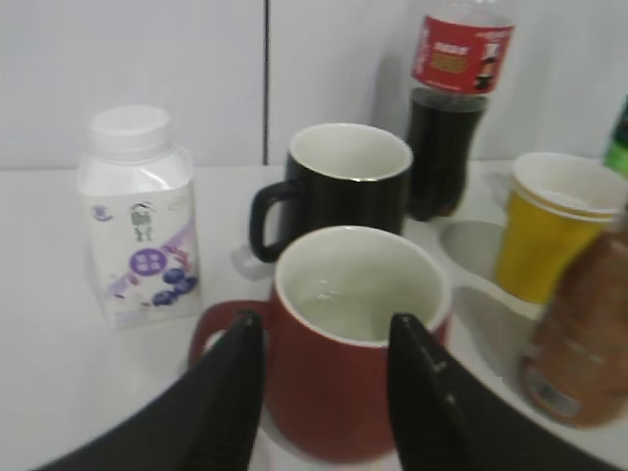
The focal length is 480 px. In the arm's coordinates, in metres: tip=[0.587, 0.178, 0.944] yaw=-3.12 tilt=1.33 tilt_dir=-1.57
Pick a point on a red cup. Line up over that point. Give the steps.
Red cup: at (352, 392)
Going straight down, the gripper lands: below the picture
Offset right in the picture ≈ 0.017 m
Offset up in the picture ≈ 0.035 m
Picture right, in the arm's axes = (cos(yaw), sin(yaw)) = (cos(-3.12), sin(-3.12)) = (-1.000, -0.022)
Picture up, in the arm's axes = (-sin(yaw), cos(yaw)) = (0.022, -1.000)
Move = offset right × picture right + offset up × picture up = 0.017 × (-1.000, -0.022) + 0.035 × (0.022, -1.000) = (-0.016, -0.035) m
Target = tip + move = (0.587, 0.178) + (-0.016, -0.035) = (0.571, 0.143) m
Distance to move = √((-0.016)² + (-0.035)²) = 0.038 m
Lined up before the move (within 0.02 m)? 0.038 ≥ 0.02, so no
